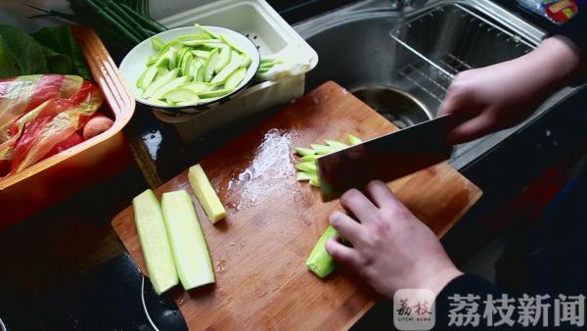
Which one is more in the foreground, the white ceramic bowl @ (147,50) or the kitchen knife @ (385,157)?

kitchen knife

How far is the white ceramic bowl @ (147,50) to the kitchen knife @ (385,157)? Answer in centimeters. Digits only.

39.4

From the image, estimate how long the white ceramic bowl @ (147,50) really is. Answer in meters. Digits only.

0.206

